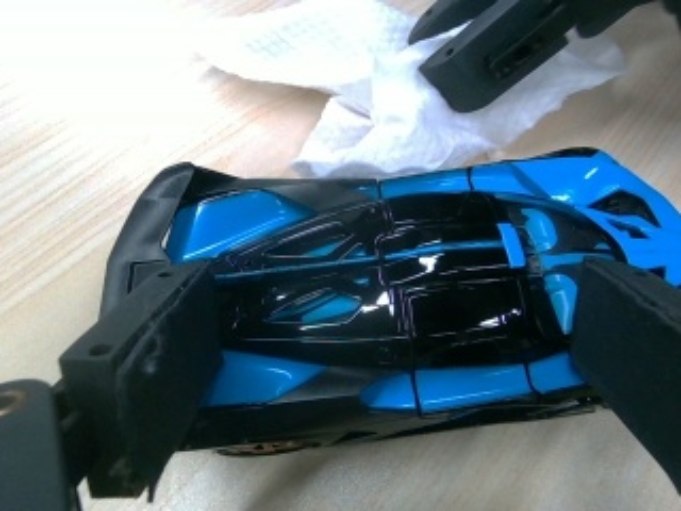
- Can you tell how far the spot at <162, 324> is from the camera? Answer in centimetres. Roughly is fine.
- roughly 7 centimetres
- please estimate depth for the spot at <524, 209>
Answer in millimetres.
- roughly 118 millimetres
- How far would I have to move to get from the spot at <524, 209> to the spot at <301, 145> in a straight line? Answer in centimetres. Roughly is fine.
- roughly 8 centimetres
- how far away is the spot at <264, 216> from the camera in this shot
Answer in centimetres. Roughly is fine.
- roughly 12 centimetres
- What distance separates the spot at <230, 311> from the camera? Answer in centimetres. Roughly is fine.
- roughly 10 centimetres
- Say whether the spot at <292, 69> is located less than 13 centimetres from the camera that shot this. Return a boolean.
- false
